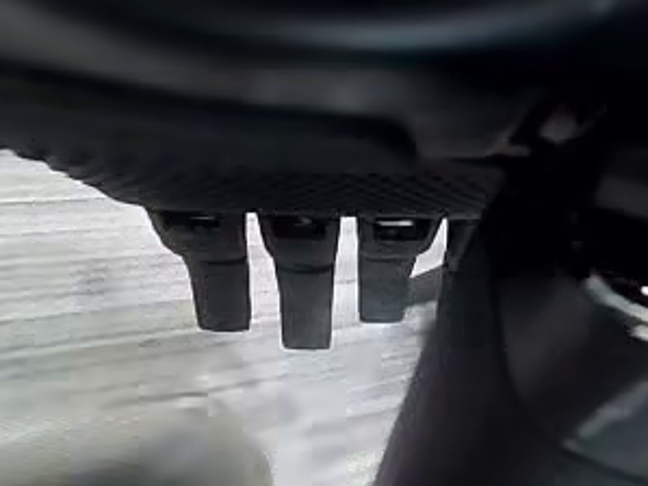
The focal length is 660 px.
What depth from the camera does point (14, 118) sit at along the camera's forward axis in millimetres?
65

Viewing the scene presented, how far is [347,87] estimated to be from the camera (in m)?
0.06

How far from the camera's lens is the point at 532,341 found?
5.0 centimetres

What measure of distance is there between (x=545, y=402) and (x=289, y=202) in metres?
0.05

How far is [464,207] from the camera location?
0.08 m

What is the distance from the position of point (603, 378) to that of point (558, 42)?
0.085 ft

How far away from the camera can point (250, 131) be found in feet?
0.21

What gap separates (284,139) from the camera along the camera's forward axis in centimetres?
6.5

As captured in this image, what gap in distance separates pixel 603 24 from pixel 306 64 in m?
0.02

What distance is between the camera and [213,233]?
0.12 meters

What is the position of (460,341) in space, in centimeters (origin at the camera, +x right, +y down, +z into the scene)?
(1.2, 0.9, 5.6)

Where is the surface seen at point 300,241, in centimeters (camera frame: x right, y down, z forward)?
(-0.4, 0.0, 12.9)

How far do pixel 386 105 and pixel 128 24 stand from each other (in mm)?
21

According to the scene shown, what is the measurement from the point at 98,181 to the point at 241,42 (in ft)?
0.12

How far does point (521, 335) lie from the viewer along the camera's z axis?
0.05 metres

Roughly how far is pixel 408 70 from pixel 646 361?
2.9cm

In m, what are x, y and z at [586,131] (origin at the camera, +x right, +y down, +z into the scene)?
(0.024, -0.010, 0.059)

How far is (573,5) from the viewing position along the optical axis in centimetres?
4.9
